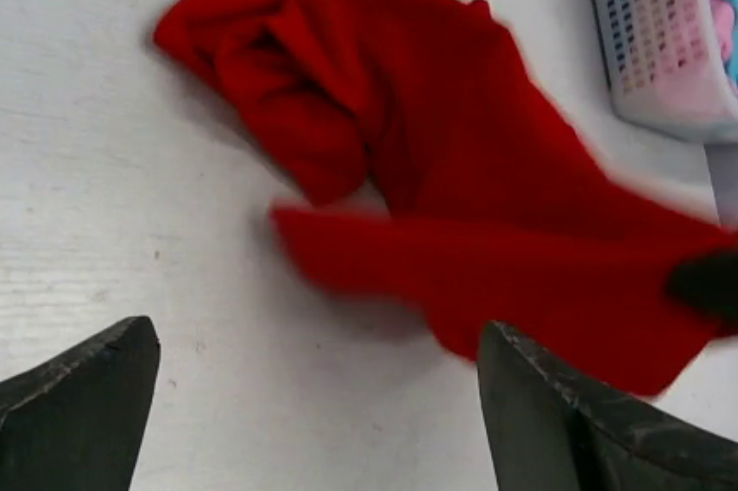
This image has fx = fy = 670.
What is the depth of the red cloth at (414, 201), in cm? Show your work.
True span ≈ 13.3 cm
Edges: (332, 290), (528, 80)
Span in the image = √((528 − 332)² + (290 − 80)²) = 287 px
Depth = focal length × true span ÷ span in the image = 670 × 13.3 ÷ 287 = 31.0 cm
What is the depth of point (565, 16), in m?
0.584
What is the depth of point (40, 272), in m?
0.257
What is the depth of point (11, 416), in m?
0.089
